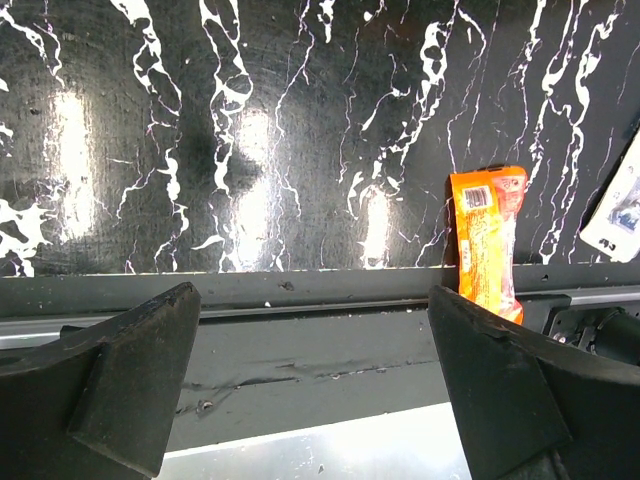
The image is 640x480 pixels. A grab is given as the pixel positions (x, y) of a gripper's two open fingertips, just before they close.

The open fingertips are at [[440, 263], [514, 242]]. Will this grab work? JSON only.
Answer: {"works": true}

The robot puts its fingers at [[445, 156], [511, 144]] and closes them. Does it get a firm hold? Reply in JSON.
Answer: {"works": false, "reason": "misses"}

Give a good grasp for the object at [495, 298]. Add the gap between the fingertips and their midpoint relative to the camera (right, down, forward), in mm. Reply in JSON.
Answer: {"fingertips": [[440, 264], [515, 237]], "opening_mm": 88, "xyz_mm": [150, 6, 371]}

